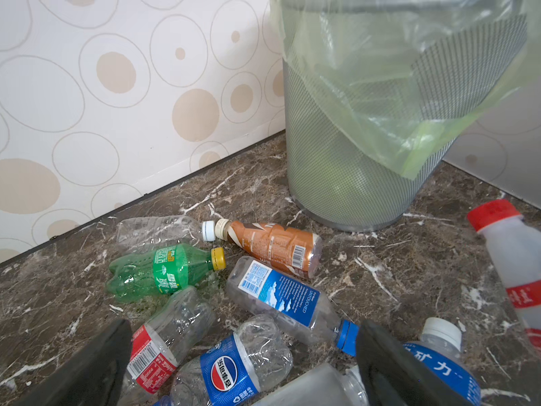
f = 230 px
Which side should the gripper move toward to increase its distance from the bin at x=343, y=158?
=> Left.
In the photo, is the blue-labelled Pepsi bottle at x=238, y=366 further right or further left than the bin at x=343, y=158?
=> Left.
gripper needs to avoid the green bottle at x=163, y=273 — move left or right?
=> Right.
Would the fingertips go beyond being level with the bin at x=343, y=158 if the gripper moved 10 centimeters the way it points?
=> No.
